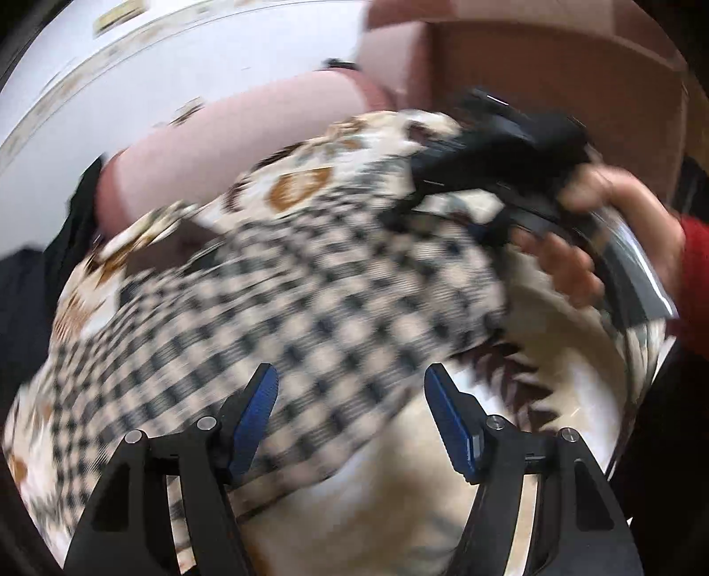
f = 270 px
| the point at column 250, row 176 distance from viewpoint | 0.514 m |
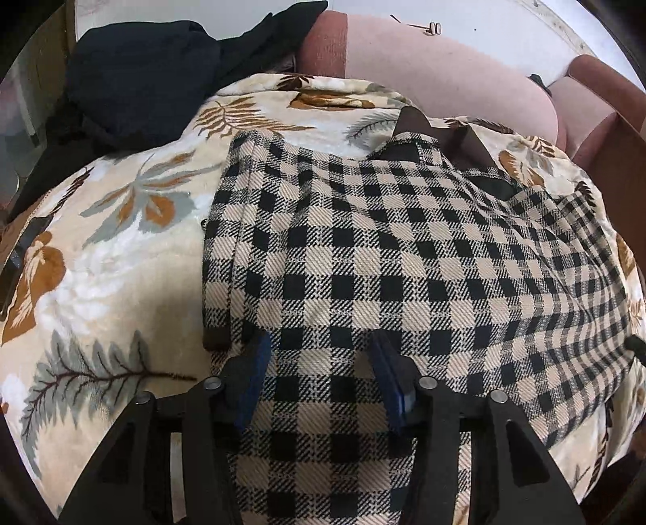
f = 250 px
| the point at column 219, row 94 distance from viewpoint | 0.316 m |
